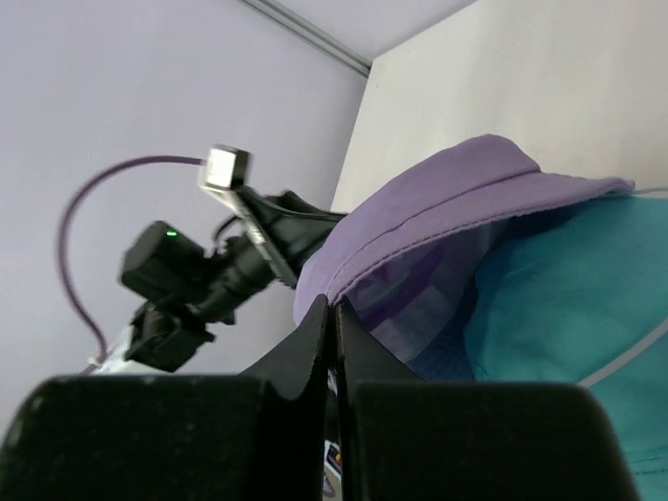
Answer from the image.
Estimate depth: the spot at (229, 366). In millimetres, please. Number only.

927

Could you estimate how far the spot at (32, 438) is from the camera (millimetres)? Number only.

32

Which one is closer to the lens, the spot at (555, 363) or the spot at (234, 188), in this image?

spot at (555, 363)

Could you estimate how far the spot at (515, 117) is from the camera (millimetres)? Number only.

578

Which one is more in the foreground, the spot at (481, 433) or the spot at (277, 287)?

spot at (481, 433)

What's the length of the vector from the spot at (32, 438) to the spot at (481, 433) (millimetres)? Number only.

36

